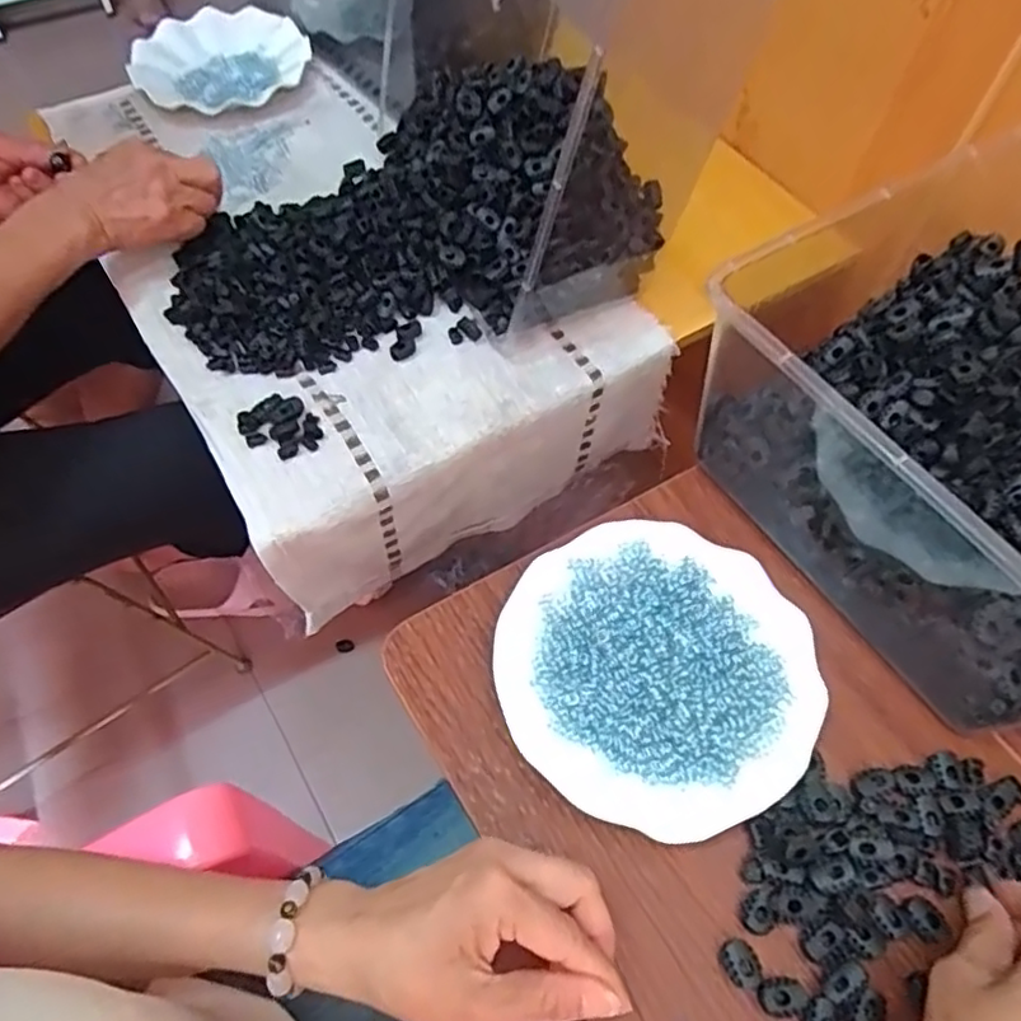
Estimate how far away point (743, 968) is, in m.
0.365
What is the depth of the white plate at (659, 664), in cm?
43.7
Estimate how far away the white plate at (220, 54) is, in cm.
79.8
